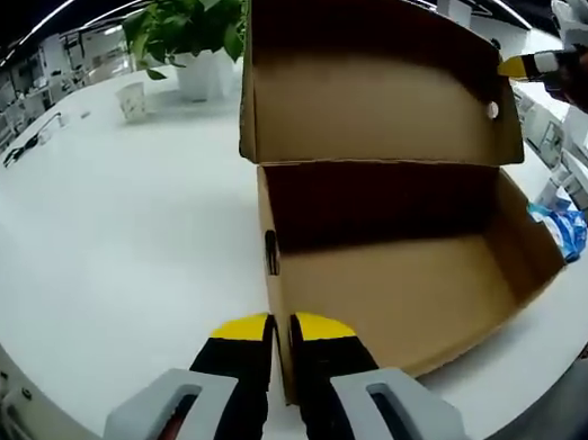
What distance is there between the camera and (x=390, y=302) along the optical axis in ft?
0.573

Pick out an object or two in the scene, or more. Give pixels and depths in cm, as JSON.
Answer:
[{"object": "brown cardboard shoe box", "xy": [401, 279], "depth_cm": 18.8}, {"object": "round white table", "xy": [118, 247], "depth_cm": 21.2}, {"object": "white paper cup", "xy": [132, 100], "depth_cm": 37.6}]

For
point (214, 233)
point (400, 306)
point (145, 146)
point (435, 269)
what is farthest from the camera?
point (145, 146)

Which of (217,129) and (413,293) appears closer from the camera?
(413,293)

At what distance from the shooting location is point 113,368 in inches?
5.13

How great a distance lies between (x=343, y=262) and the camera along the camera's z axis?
0.201 meters

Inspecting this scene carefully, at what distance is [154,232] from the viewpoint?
230 millimetres

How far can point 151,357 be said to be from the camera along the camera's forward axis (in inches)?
5.78

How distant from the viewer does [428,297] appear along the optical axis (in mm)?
175

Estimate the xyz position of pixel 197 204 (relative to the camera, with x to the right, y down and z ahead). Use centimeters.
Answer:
(-11.2, -1.8, 26.1)

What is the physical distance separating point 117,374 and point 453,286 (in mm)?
310

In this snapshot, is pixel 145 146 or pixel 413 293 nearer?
pixel 413 293

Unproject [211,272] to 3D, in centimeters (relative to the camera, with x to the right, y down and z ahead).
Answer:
(-7.6, 4.9, 20.6)

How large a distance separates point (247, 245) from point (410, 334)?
16.9cm

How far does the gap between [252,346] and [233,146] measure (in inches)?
12.51

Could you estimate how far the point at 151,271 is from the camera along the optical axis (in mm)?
199

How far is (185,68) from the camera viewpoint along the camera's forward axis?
0.395 meters

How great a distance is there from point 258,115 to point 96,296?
9.31 inches
